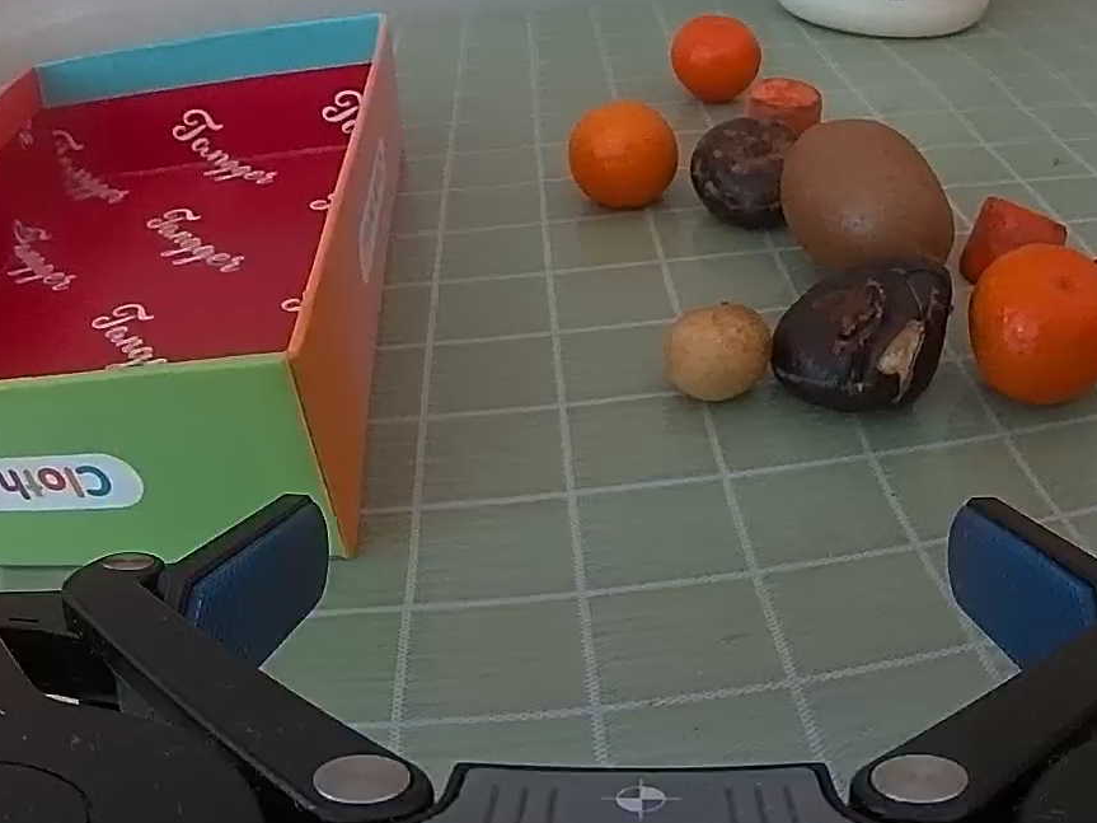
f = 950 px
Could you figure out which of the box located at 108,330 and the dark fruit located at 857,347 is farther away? The box.
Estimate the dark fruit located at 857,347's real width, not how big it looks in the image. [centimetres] 4.4 cm.
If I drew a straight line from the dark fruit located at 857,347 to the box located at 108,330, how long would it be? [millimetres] 233 mm.
